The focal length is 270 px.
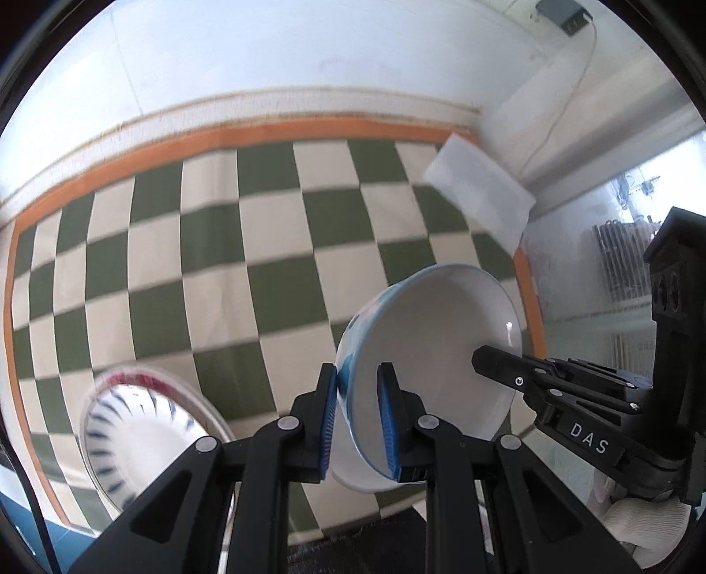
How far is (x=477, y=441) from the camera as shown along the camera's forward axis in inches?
2.84

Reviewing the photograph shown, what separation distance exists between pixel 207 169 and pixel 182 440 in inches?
12.35

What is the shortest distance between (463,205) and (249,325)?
0.337 meters

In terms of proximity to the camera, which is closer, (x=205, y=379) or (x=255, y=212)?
(x=205, y=379)

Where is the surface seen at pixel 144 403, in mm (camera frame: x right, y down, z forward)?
(-212, 103, 196)

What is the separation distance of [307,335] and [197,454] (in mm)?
222

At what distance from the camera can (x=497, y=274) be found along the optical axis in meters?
0.368

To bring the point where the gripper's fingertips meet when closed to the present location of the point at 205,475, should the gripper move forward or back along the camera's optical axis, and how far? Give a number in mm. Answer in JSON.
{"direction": "back", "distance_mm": 78}

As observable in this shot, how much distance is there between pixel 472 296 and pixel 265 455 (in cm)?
13.7

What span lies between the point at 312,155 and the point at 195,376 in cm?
30.0

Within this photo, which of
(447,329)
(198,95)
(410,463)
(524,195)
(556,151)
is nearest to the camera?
(410,463)

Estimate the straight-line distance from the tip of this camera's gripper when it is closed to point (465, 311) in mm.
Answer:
77

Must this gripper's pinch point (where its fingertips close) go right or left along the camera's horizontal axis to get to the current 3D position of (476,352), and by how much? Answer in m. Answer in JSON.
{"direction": "right", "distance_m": 0.078}

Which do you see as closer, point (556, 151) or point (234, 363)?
point (234, 363)

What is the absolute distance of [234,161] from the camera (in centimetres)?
28.6

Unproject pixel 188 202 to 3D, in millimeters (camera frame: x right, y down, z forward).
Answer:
(-199, -117, 263)

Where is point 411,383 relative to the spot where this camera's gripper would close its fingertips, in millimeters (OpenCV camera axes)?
(34, 15, 26)

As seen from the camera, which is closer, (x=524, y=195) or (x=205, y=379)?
(x=205, y=379)

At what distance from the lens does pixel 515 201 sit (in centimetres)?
38.6

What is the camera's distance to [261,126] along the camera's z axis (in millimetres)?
304

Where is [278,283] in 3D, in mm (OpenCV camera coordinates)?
(-82, -18, 280)

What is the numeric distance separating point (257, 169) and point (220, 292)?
0.158 metres

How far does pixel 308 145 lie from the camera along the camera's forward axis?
317 millimetres

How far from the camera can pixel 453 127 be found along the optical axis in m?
0.410

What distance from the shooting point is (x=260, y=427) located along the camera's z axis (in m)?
0.249

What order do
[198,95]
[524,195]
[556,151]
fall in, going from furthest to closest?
[524,195]
[556,151]
[198,95]

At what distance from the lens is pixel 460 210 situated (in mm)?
368
